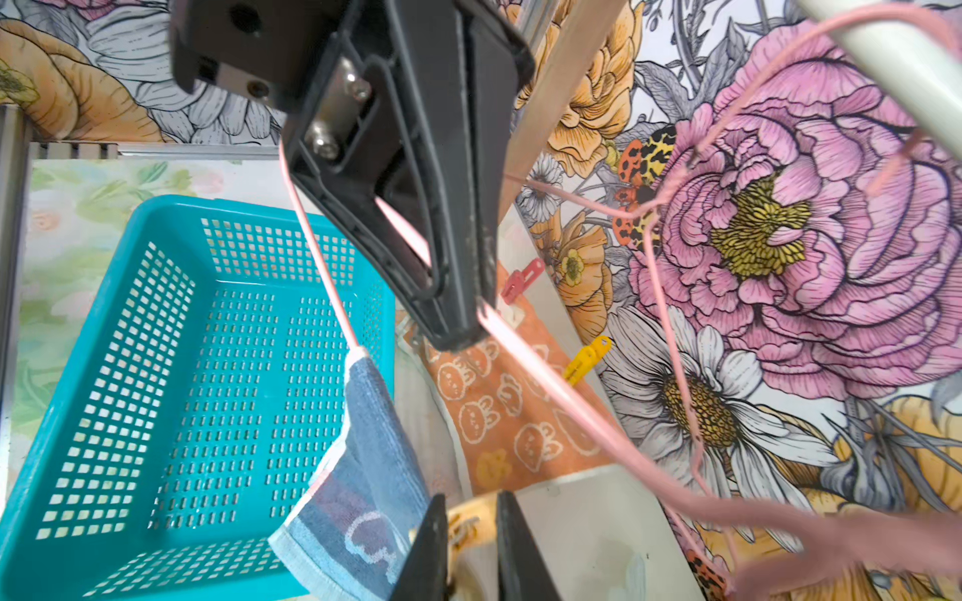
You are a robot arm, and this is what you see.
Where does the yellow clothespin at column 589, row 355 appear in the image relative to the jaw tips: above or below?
above
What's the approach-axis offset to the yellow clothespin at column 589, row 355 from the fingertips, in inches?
6.0 in
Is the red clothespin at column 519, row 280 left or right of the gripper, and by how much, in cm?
3.6 cm right
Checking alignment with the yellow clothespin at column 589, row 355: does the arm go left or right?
right
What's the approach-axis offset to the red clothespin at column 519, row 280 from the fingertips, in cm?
19.3 cm
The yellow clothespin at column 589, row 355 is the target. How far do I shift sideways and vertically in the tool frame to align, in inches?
3.4 in right, then 2.0 in down
